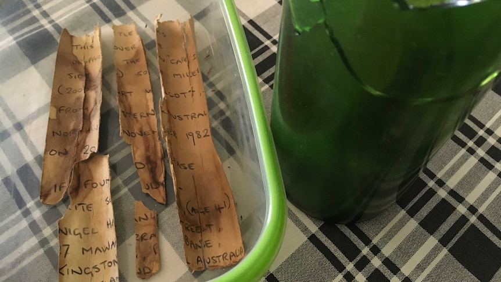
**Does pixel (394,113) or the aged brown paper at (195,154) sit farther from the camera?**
It's the aged brown paper at (195,154).

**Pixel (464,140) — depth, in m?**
It's about 0.366 meters away.

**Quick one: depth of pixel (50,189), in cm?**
33.9 centimeters, roughly.

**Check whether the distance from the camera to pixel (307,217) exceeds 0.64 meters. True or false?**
false

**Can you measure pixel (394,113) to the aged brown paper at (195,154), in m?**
That's roughly 0.130 meters.

